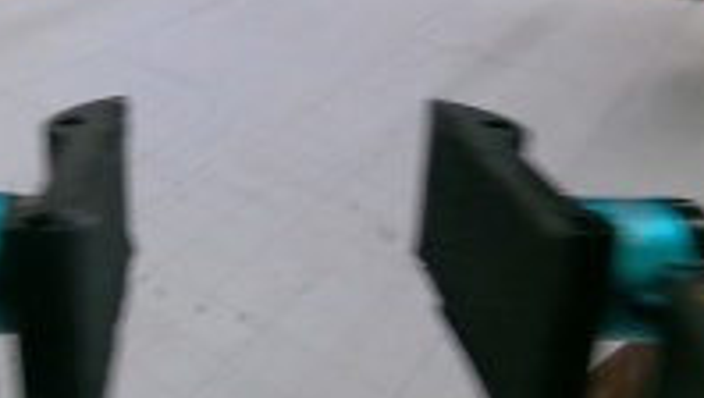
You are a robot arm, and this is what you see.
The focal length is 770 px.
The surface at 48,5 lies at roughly 50 cm from the camera.
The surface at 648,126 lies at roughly 42 cm from the camera.
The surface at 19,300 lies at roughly 7 cm from the camera.
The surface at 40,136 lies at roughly 34 cm from the camera.
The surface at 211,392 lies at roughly 23 cm from the camera.
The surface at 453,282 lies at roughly 10 cm from the camera.
